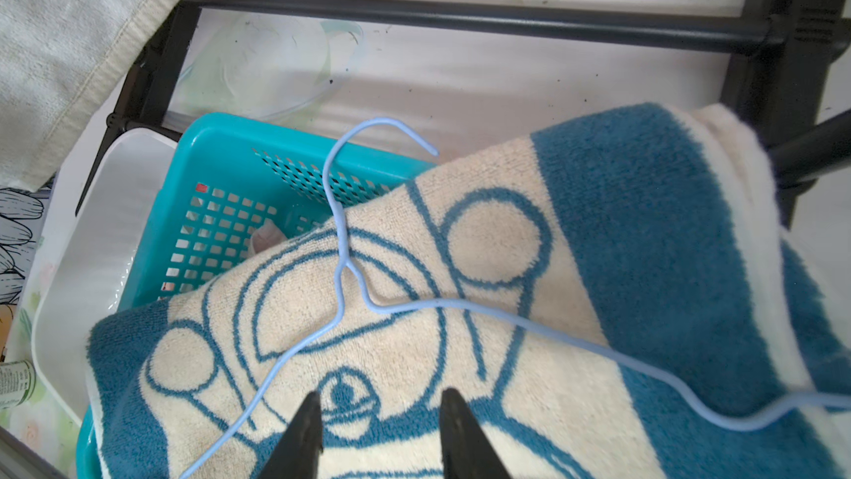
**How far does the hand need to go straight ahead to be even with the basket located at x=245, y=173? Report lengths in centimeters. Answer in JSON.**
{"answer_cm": 19.4}

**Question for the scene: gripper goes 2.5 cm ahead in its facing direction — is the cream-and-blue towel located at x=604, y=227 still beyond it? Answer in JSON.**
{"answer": true}

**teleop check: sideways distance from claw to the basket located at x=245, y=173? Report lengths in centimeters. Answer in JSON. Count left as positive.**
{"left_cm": 11.3}

